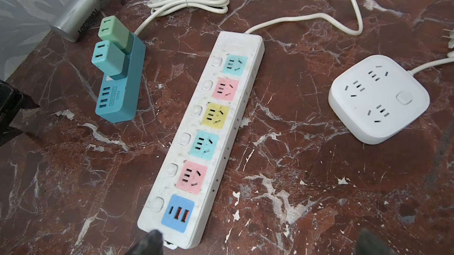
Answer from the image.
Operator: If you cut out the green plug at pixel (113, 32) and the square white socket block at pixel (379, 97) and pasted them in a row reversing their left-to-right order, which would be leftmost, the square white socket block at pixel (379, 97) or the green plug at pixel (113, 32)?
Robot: the square white socket block
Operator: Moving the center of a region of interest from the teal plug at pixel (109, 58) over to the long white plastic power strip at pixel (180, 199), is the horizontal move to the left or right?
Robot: right
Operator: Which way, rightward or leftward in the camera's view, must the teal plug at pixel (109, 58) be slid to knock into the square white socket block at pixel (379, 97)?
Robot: rightward
